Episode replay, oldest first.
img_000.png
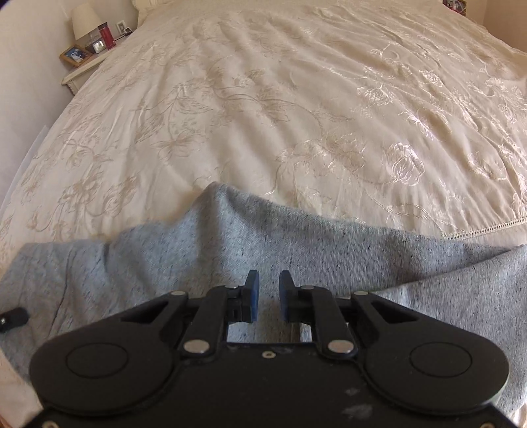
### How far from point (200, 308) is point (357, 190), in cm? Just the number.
19.7

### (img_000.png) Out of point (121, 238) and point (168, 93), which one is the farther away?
point (168, 93)

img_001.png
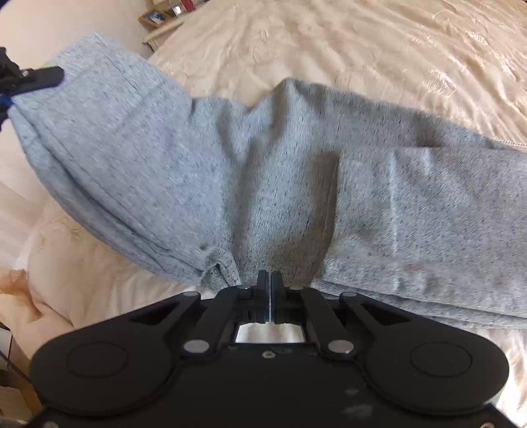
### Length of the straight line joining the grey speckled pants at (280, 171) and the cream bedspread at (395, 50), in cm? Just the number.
28.4

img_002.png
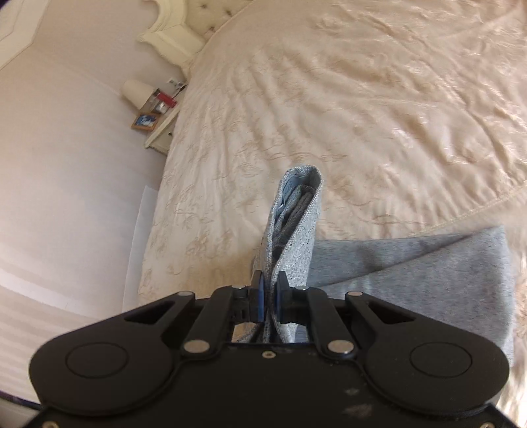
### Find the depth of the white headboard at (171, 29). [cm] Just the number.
122.7

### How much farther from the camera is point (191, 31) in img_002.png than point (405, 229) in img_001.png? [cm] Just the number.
109.9

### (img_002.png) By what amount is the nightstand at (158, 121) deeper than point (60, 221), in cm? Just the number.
64.0

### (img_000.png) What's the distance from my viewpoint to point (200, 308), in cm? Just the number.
7.6

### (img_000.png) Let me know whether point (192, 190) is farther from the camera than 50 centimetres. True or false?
False

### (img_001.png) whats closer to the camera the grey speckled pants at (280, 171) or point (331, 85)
grey speckled pants at (280, 171)

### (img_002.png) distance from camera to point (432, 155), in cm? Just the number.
29.2

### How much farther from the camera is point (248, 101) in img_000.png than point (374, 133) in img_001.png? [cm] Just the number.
10.2

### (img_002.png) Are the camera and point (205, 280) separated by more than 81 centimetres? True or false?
False

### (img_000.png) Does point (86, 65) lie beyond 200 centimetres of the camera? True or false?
False

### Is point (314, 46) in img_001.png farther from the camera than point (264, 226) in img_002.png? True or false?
False

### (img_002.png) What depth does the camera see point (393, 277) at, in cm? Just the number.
26.4

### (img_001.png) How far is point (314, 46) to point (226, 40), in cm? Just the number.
24.3

